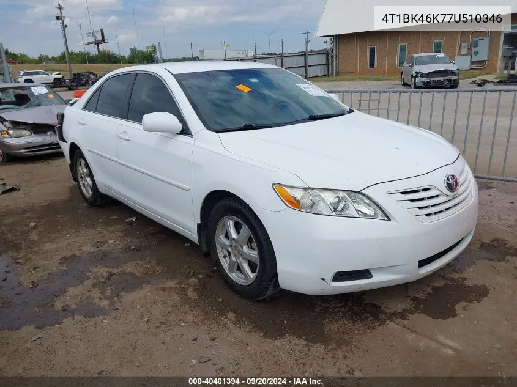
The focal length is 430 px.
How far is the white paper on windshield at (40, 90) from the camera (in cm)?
958.6
